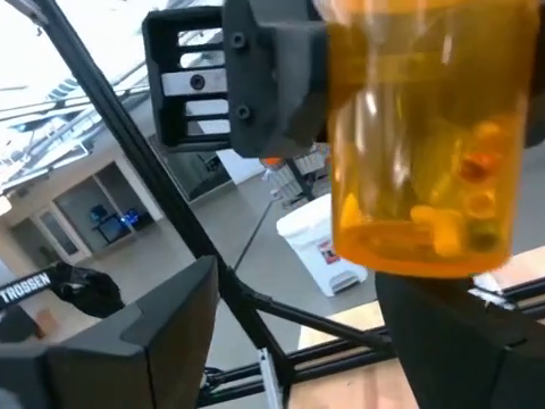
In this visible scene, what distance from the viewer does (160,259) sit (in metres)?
5.02

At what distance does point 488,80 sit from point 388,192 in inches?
1.02

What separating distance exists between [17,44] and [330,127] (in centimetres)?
454.4

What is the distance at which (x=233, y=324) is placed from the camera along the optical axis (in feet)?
9.72

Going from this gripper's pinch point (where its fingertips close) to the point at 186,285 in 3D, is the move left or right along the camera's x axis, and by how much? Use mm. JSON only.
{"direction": "left", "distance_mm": 26}

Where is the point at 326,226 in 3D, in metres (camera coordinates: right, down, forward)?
(0.345, 0.144, 2.386)

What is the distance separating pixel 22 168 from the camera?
16.399ft

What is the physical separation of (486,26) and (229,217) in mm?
5491

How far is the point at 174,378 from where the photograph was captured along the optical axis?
68mm

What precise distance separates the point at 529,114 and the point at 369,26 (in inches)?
1.47

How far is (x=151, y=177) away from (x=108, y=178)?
5.56 metres

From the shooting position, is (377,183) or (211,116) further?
(211,116)

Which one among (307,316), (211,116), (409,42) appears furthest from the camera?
(307,316)

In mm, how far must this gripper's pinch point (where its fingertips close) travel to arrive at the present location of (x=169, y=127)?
88

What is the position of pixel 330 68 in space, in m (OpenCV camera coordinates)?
(0.011, -0.026, 0.071)

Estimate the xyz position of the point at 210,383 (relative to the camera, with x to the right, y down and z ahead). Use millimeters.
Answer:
(-150, 431, 872)

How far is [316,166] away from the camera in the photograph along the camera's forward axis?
2779mm

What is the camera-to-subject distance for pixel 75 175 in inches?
214.29

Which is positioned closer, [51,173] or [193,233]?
[193,233]

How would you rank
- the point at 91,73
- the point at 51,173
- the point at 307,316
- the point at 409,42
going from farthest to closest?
the point at 51,173
the point at 307,316
the point at 91,73
the point at 409,42

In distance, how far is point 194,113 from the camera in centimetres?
16.0

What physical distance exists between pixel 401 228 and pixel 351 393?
70.0cm

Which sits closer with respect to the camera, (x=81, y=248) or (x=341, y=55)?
(x=341, y=55)

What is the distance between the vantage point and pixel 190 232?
67.0 cm

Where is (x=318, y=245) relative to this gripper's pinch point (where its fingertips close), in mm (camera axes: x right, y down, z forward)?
(295, 257, 2338)

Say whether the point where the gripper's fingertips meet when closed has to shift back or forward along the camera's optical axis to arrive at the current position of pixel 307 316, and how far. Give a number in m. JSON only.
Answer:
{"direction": "forward", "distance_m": 0.591}

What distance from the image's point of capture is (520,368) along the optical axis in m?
0.06
